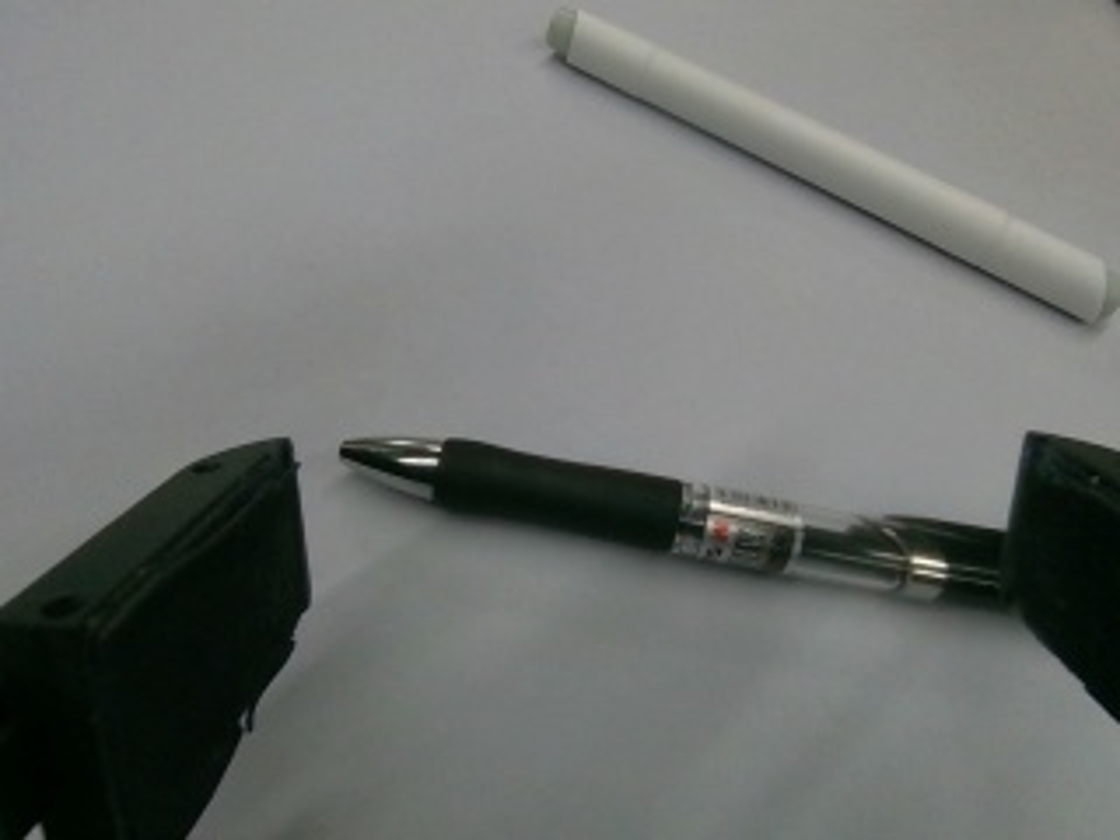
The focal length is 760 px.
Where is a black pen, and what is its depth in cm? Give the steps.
Location: (922, 558)
Edge pixels: (665, 548), (677, 482)
Apparent size = √((677 − 665)² + (548 − 482)²) = 67 px
Real size ≈ 1.0 cm
Distance = focal length × real size / apparent size = 760 × 1.0 / 67 = 11.3 cm
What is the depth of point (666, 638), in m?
0.116
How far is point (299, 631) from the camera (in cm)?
10.9
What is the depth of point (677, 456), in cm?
13.3
